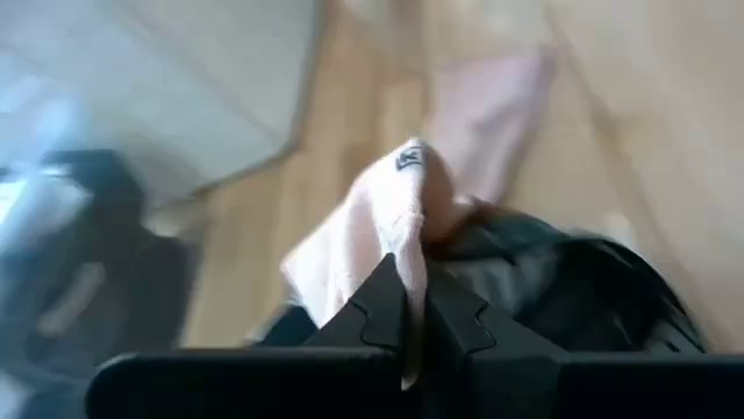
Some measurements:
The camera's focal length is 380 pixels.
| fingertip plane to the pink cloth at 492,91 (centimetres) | 19.4 |
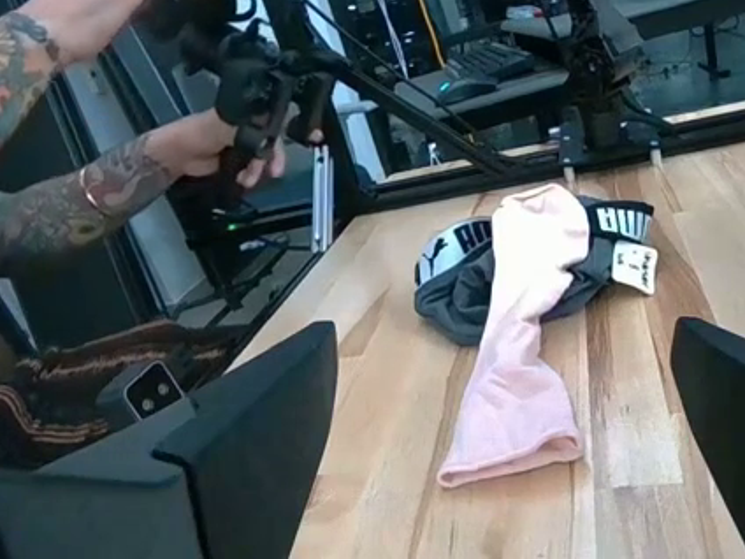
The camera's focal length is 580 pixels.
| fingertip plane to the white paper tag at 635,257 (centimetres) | 33.0 |
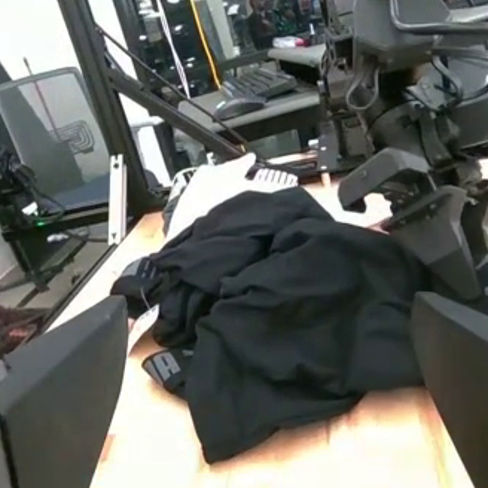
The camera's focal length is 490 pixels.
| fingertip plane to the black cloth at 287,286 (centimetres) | 21.4 |
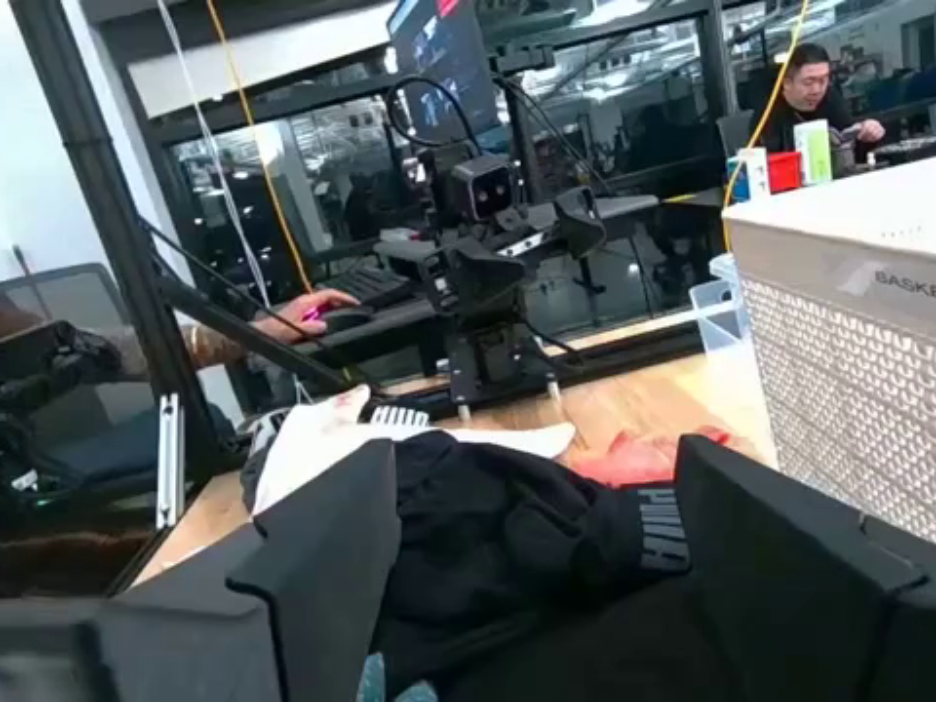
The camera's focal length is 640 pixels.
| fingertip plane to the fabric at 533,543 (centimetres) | 20.1 |
